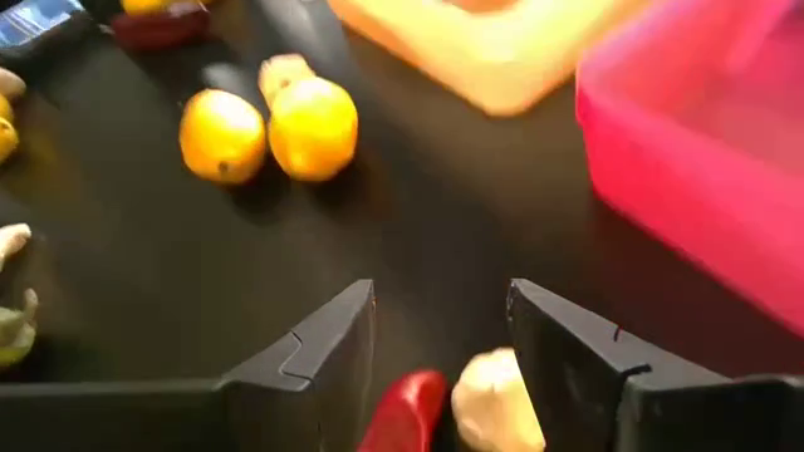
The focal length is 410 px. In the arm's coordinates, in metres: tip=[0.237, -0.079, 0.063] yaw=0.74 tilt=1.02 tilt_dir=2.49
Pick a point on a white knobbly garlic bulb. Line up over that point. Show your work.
White knobbly garlic bulb: pixel (493, 408)
Spot straight below the gripper: (480, 363)
Gap right in the picture ≈ 0.004 m
Gap up in the picture ≈ -0.017 m
Picture right, in the arm's axes = (cos(yaw), sin(yaw)) = (cos(0.74), sin(0.74)) = (0.738, 0.674)
Picture up, in the arm's axes = (-sin(yaw), cos(yaw)) = (-0.674, 0.738)
Move = gap right · picture right + gap up · picture up = 0.004 · (0.738, 0.674) + (-0.017) · (-0.674, 0.738) = (0.014, -0.010) m
Goal = tip + move = (0.237, -0.079) + (0.014, -0.010) = (0.251, -0.089) m
Distance to move = √(0.014² + (-0.010)²) = 0.017 m
Lined up before the move (within 0.02 m)? 0.017 < 0.02, so yes
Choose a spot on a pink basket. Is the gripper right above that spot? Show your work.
Pink basket: pixel (691, 82)
Spot straight below the gripper: (480, 363)
Gap right in the picture ≈ 0.119 m
Gap up in the picture ≈ 0.129 m
Picture right, in the arm's axes = (cos(yaw), sin(yaw)) = (cos(0.74), sin(0.74)) = (0.738, 0.674)
Picture up, in the arm's axes = (-sin(yaw), cos(yaw)) = (-0.674, 0.738)
Move = gap right · picture right + gap up · picture up = 0.119 · (0.738, 0.674) + 0.129 · (-0.674, 0.738) = (0.001, 0.175) m
Goal = tip + move = (0.237, -0.079) + (0.001, 0.175) = (0.238, 0.096) m
Distance to move = √(0.001² + 0.175²) = 0.175 m
Lined up (within 0.02 m)? 0.175 ≥ 0.02, so no
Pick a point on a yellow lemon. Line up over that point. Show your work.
Yellow lemon: pixel (314, 112)
Spot straight below the gripper: (480, 363)
Gap right in the picture ≈ -0.073 m
Gap up in the picture ≈ 0.135 m
Picture right, in the arm's axes = (cos(yaw), sin(yaw)) = (cos(0.74), sin(0.74)) = (0.738, 0.674)
Picture up, in the arm's axes = (-sin(yaw), cos(yaw)) = (-0.674, 0.738)
Move = gap right · picture right + gap up · picture up = -0.073 · (0.738, 0.674) + 0.135 · (-0.674, 0.738) = (-0.145, 0.050) m
Goal = tip + move = (0.237, -0.079) + (-0.145, 0.050) = (0.092, -0.029) m
Distance to move = √((-0.145)² + 0.050²) = 0.153 m
Lined up before the move (within 0.02 m)? 0.153 ≥ 0.02, so no
